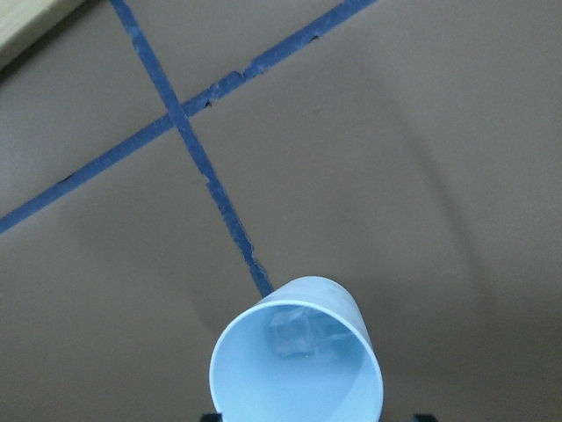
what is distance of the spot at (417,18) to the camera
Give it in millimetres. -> Looking through the camera, the spot at (417,18) is about 225 millimetres away.
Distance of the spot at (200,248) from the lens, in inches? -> In camera coordinates, the spot at (200,248) has a depth of 10.5 inches.
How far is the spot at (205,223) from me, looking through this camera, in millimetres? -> Measured from the camera, the spot at (205,223) is 263 millimetres away.
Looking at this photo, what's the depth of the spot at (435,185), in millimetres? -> Seen from the camera, the spot at (435,185) lies at a depth of 232 millimetres.
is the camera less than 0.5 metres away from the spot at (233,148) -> Yes.
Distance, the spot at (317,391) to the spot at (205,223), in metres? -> distance from the spot at (317,391) to the spot at (205,223) is roughly 0.121 metres
